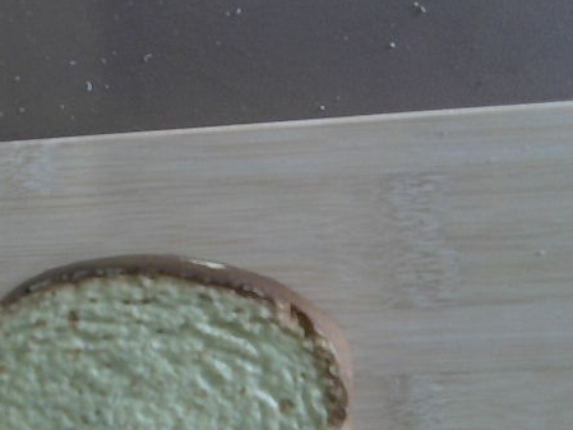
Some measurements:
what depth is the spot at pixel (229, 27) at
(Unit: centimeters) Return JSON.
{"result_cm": 18.4}
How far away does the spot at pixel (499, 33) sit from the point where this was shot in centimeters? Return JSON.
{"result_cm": 18.5}
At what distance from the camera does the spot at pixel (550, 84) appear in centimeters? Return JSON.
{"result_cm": 18.5}
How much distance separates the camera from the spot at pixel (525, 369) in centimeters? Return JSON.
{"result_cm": 17.2}
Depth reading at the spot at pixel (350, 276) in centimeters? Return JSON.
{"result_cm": 17.1}
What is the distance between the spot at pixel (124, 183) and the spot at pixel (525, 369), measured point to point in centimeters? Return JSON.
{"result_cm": 12.6}
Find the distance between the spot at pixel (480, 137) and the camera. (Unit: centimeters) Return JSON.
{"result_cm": 17.0}
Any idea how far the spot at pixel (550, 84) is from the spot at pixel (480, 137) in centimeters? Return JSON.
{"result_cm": 3.4}
